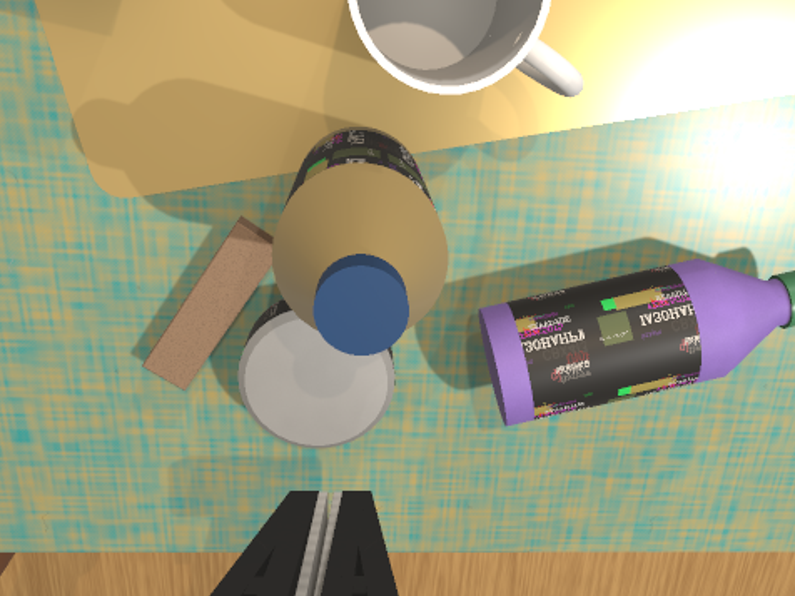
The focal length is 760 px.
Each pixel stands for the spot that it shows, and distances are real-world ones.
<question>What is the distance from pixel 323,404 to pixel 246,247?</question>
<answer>roughly 9 cm</answer>
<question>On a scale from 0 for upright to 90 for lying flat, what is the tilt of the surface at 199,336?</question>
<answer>roughly 90 deg</answer>
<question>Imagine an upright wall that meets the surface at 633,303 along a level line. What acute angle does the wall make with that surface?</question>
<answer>roughly 35 deg</answer>
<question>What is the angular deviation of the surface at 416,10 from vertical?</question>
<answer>roughly 90 deg</answer>
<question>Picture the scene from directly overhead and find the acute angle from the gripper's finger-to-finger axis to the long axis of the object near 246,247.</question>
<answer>roughly 54 deg</answer>
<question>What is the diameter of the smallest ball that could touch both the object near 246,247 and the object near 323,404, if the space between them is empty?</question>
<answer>roughly 1 cm</answer>
